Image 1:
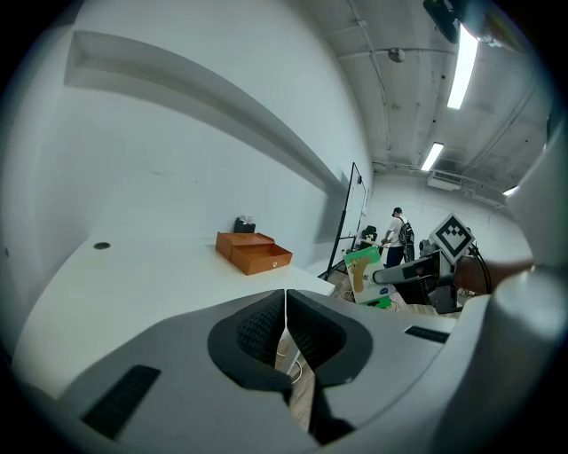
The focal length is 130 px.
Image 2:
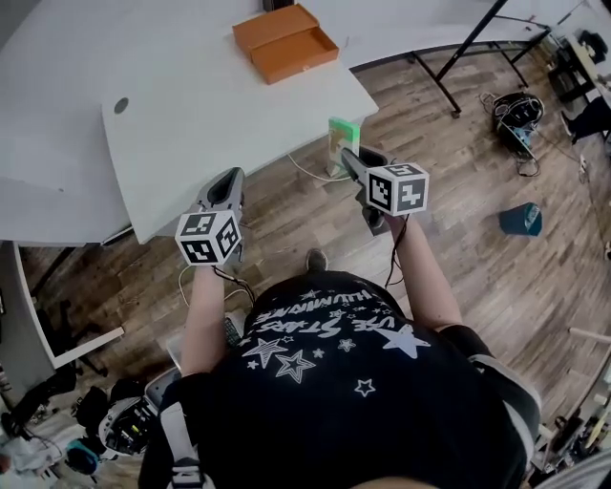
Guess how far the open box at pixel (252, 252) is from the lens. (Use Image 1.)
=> 74.4 cm.
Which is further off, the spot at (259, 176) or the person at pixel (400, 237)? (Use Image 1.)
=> The person at pixel (400, 237).
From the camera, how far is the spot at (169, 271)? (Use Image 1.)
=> 40.0 cm.
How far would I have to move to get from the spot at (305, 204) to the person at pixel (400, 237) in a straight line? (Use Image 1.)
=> 251.8 cm.
